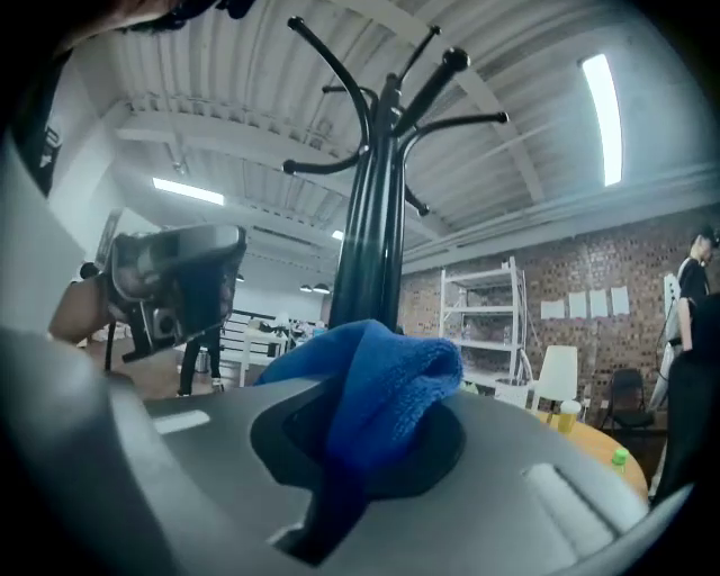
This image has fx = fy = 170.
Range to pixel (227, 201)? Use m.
2.73
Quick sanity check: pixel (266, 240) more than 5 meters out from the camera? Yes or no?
no
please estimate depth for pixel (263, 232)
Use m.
3.45
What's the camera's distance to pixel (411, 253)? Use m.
3.42
